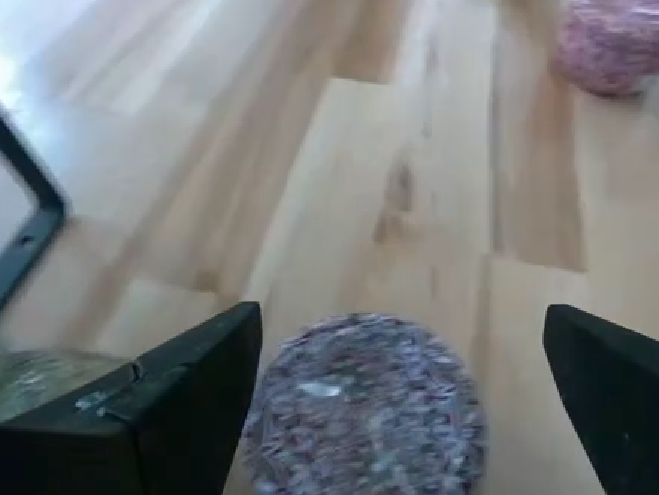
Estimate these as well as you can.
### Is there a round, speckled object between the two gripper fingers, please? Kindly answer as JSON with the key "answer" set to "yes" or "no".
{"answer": "yes"}

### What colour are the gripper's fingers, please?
They are black.

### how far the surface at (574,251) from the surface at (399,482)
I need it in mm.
121

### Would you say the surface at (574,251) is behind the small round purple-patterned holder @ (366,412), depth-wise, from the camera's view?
yes

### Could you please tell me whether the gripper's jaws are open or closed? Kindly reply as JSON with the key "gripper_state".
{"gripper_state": "open"}

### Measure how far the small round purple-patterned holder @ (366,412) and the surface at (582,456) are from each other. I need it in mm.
75

